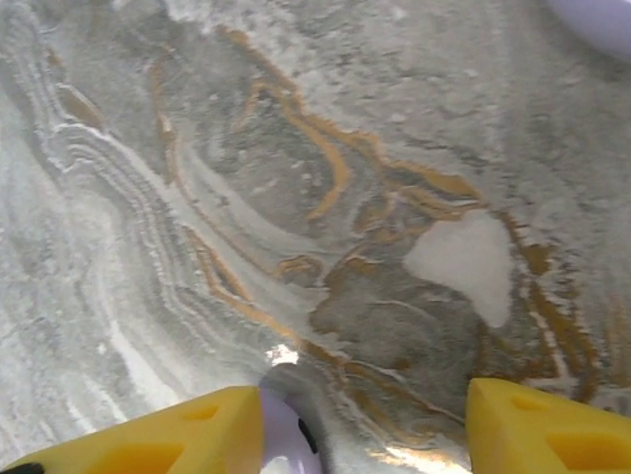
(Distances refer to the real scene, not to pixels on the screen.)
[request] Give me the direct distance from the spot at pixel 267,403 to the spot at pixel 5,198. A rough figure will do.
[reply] about 3 in
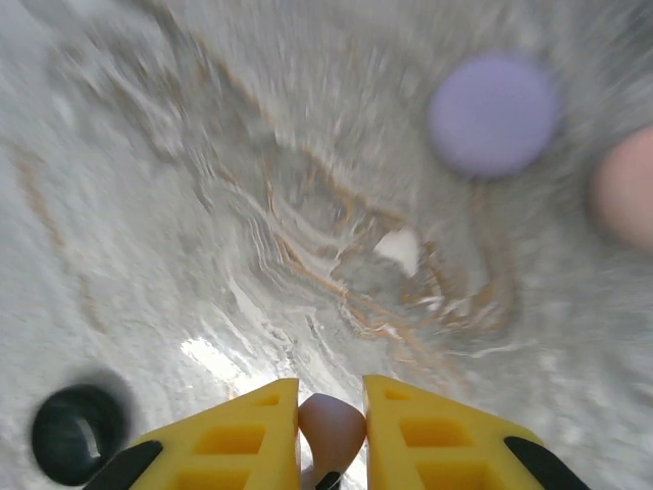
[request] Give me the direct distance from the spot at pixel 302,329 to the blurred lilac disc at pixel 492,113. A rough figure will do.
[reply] about 5 in
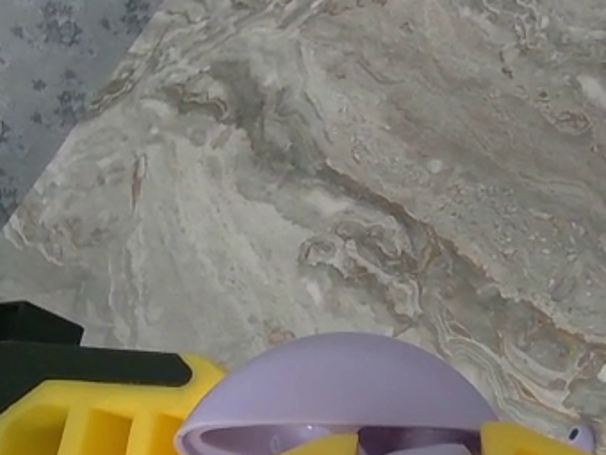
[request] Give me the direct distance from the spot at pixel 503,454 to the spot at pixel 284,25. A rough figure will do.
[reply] about 22 in
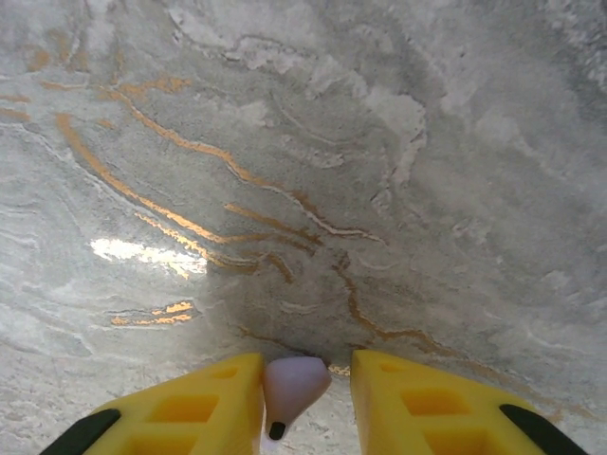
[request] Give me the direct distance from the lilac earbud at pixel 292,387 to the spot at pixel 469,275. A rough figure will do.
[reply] about 2 in
